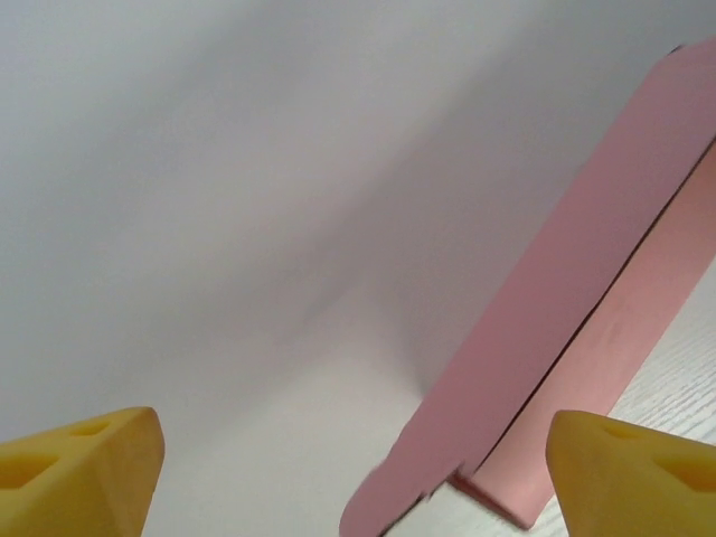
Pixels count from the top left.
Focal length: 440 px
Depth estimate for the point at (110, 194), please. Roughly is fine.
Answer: 27 centimeters
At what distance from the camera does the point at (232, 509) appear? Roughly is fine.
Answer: 25 centimeters
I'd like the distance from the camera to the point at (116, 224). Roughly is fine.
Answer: 27 centimeters
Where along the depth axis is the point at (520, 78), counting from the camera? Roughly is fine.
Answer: 24 centimeters
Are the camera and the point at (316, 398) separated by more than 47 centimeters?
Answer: No
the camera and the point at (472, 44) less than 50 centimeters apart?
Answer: Yes
